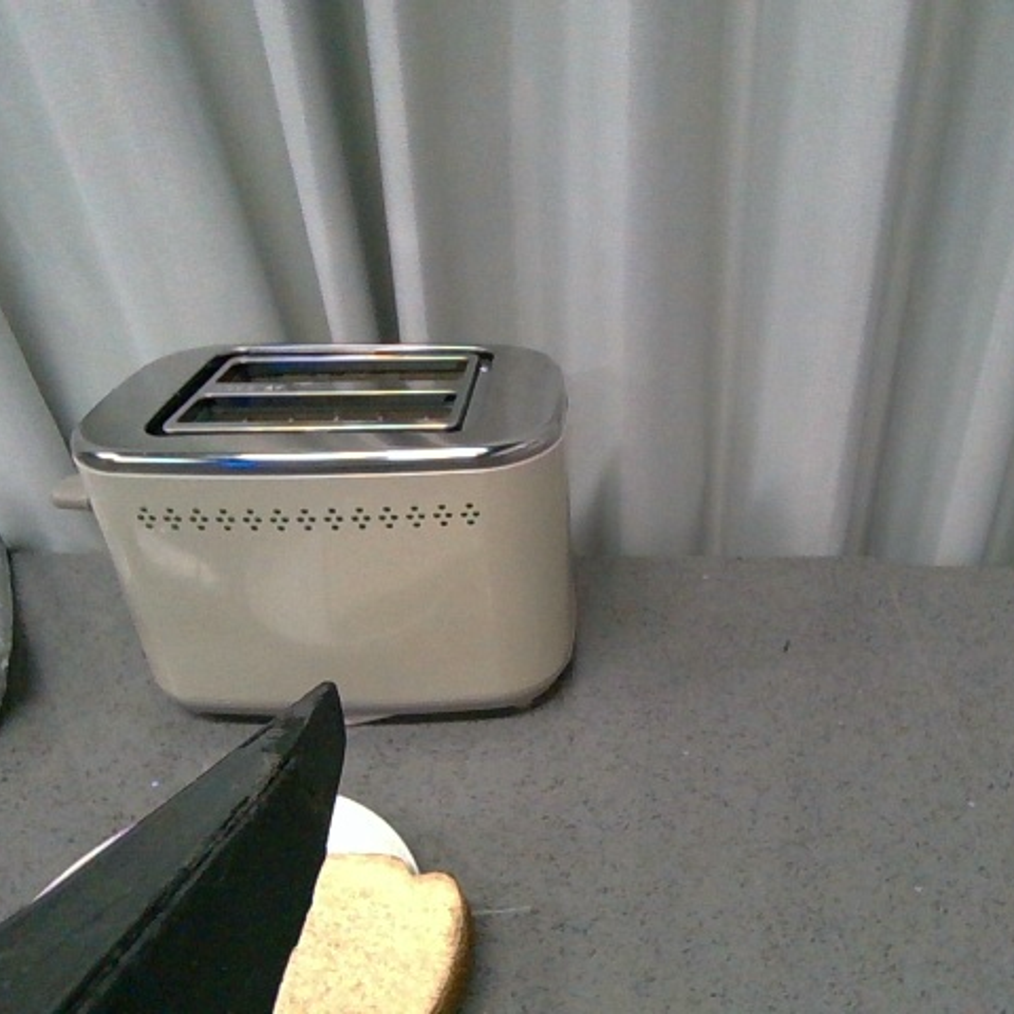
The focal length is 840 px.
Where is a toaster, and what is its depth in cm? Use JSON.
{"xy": [322, 512], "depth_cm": 40.8}
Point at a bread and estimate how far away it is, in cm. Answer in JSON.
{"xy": [383, 945], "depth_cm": 34.4}
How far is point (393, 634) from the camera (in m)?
0.449
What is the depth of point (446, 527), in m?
0.416
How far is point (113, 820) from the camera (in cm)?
43.5
